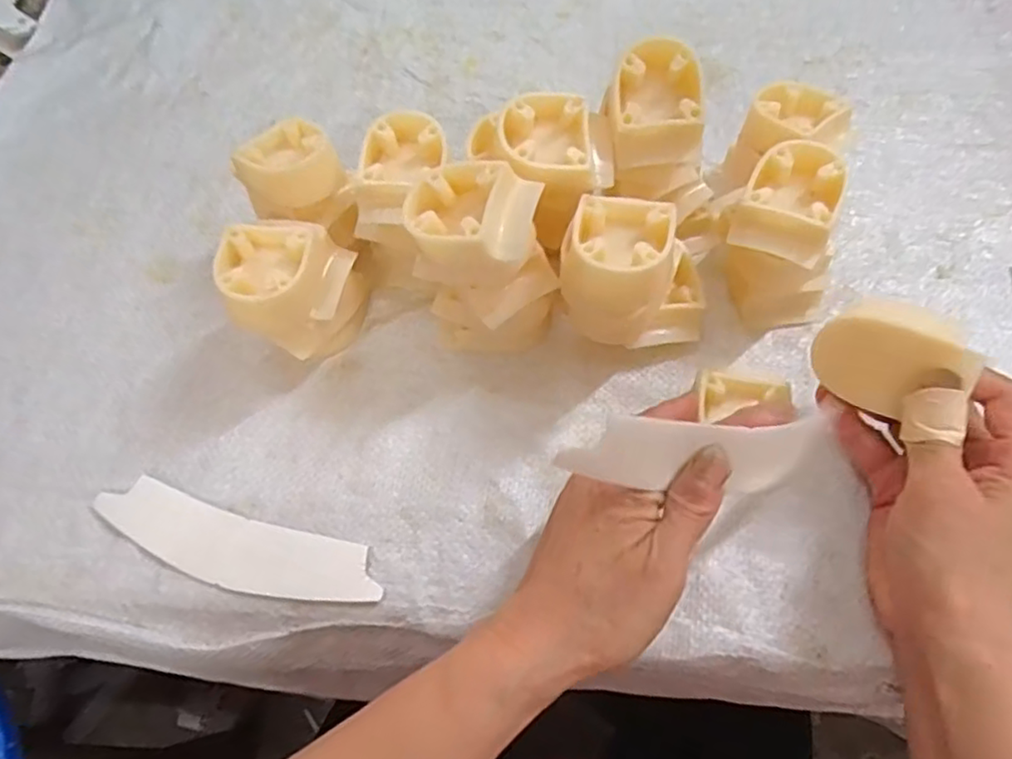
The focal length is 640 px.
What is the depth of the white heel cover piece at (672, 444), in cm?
25.8
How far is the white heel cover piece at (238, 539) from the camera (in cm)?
32.2
